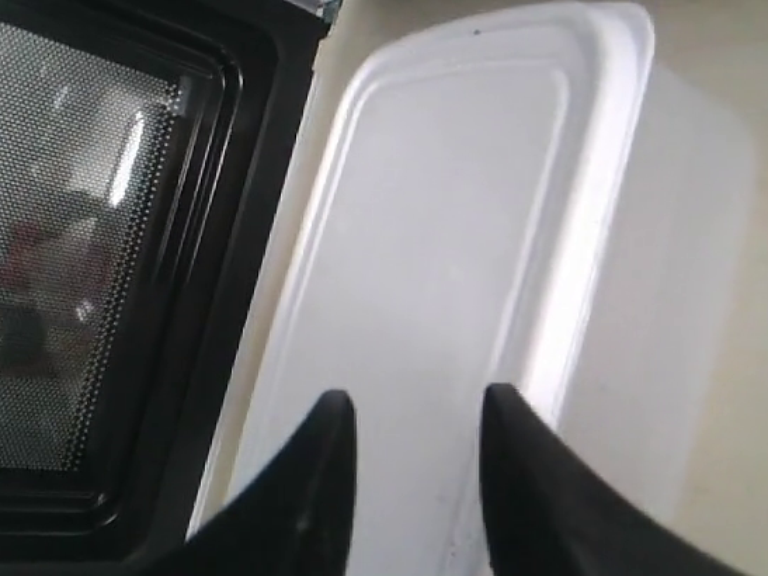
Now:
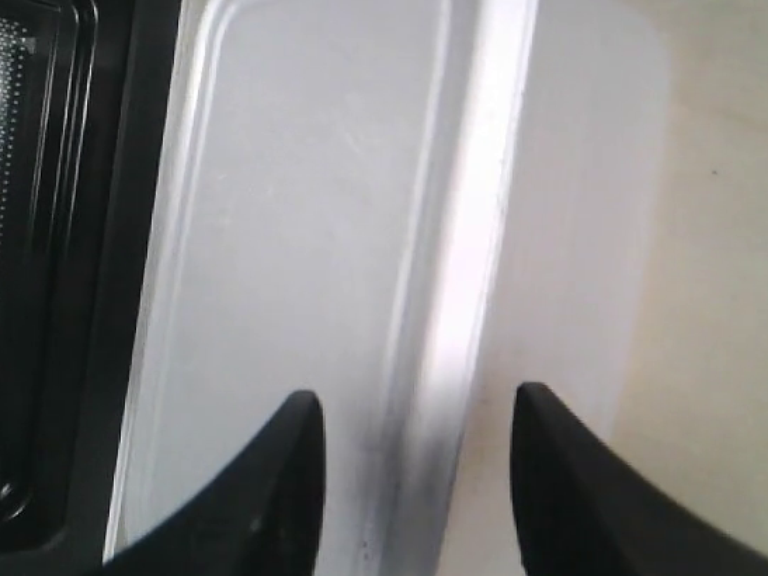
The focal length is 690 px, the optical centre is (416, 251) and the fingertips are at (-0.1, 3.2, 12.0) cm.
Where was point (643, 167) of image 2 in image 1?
[726, 246]
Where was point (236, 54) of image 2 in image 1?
[370, 126]
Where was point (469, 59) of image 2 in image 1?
[581, 141]
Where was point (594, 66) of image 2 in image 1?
[688, 156]
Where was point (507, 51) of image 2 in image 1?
[614, 134]
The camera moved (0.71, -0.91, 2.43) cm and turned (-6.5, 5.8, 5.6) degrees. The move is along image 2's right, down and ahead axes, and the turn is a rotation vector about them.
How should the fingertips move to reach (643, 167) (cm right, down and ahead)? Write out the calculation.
Match in image 1: (726, 246)
Lens distortion: small
With the camera's turn undone = (726, 246) rotated by (6.5, -5.8, -5.6) degrees = (642, 143)
Parallax in y = 143 - 167 = -24 px
Pixels from centre = 143 - 251 = -108 px
Depth = (focal length × move down - pixels from centre × move ahead) / parallax = (690 × (-0.91) - (-108) × 2.43) / (-24) = (-627.9 - (-262.44)) / (-24) = -365.46 / (-24) = 15.2 cm
Right of the camera = (x - centre x) × depth / focal length = (643 - 416) × 15.2 / 690 = 5.0 cm
Down from the camera = (y - centre y) × depth / focal length = (167 - 251) × 15.2 / 690 = -1.9 cm
Offset = (right, down, depth) - fingertips = (5.0, -1.9, 15.2) - (-0.1, 3.2, 12.0) = (5.1, -5.1, 3.2) cm
Would closing now pinch that exact spot? no
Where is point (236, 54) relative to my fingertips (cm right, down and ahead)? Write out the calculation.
Match in image 1: (370, 126)
Lens distortion: small
With the camera's turn undone = (370, 126) rotated by (6.5, -5.8, -5.6) degrees = (280, 50)
Parallax in x = 280 - 236 = 44 px
Pixels from centre = 280 - 416 = -136 px
Depth = (focal length × move right - pixels from centre × move ahead) / parallax = (690 × 0.71 - (-136) × 2.43) / 44 = (489.9 - (-330.48)) / 44 = 820.38 / 44 = 18.6 cm
Right of the camera = (x - centre x) × depth / focal length = (236 - 416) × 18.6 / 690 = -4.9 cm
Down from the camera = (y - centre y) × depth / focal length = (54 - 251) × 18.6 / 690 = -5.3 cm
Offset = (right, down, depth) - fingertips = (-4.9, -5.3, 18.6) - (-0.1, 3.2, 12.0) = (-4.8, -8.5, 6.6) cm
Would closing now pinch that exact spot? no
